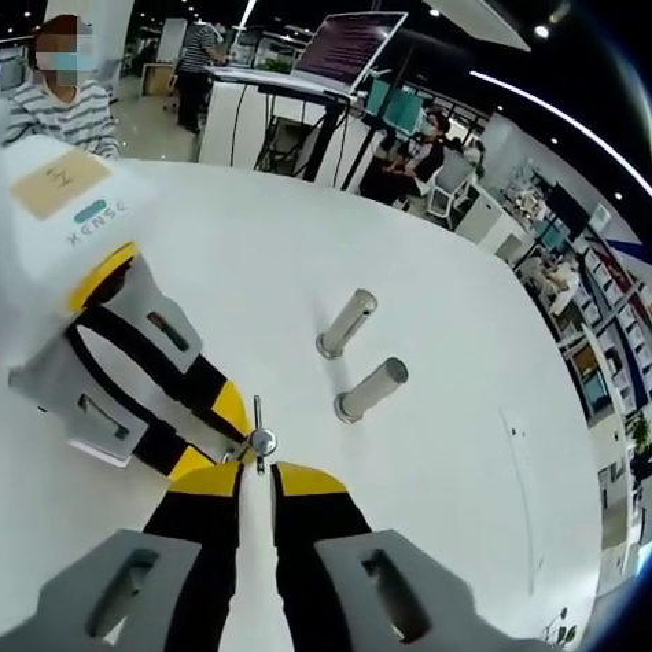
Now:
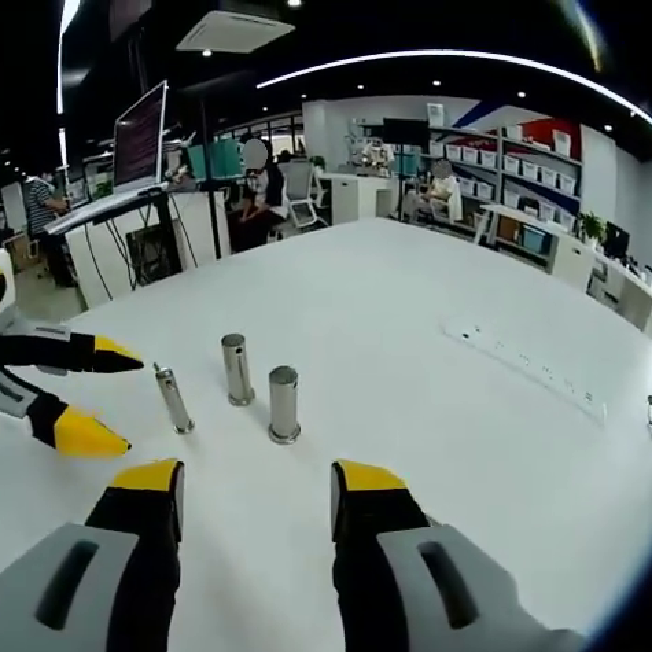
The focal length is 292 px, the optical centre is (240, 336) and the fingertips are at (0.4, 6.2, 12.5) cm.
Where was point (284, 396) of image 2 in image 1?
[379, 386]
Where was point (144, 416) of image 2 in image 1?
[226, 307]
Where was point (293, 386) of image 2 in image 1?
[398, 386]
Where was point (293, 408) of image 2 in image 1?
[375, 399]
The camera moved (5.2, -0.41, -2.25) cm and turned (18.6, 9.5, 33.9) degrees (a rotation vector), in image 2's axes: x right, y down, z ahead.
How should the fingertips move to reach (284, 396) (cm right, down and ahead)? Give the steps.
In image 1: (379, 386)
Lens distortion: too large to triangulate
Depth ≈ 19.3 cm
Right of the camera ≈ 3.0 cm
Down from the camera ≈ 4.1 cm
From the fingertips = (right, down, depth) - fingertips = (3.0, 4.1, 19.3) - (0.4, 6.2, 12.5) = (2.6, -2.1, 6.8) cm
Is that point where the fingertips would close? no
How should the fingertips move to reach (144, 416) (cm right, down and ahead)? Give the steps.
In image 1: (226, 307)
Lens distortion: too large to triangulate
Depth ≈ 25.7 cm
Right of the camera ≈ -9.0 cm
Down from the camera ≈ 7.6 cm
From the fingertips = (right, down, depth) - fingertips = (-9.0, 7.6, 25.7) - (0.4, 6.2, 12.5) = (-9.4, 1.4, 13.2) cm
Is that point where the fingertips would close? no
